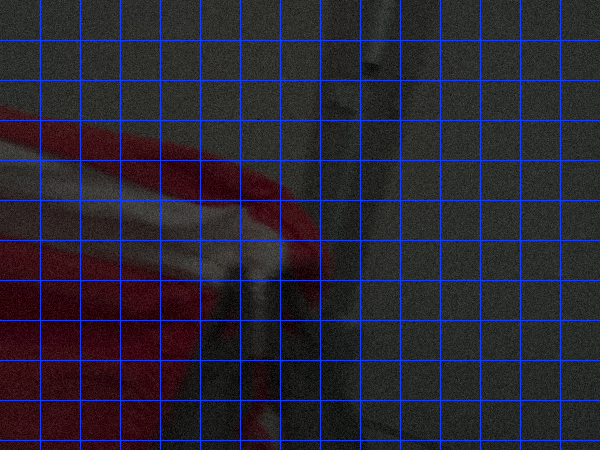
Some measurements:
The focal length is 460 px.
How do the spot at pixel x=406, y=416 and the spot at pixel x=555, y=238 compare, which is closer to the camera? The spot at pixel x=555, y=238
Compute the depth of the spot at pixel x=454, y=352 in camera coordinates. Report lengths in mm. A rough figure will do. 517 mm
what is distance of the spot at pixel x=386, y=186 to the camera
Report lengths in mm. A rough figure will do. 438 mm
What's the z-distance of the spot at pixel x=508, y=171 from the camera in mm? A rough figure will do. 415 mm
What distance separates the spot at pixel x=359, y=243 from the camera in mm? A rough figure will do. 470 mm
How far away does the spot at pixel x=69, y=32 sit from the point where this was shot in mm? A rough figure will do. 402 mm
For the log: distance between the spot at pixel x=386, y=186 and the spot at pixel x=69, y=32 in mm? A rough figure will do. 323 mm
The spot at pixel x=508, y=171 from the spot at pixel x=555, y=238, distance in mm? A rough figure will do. 80 mm
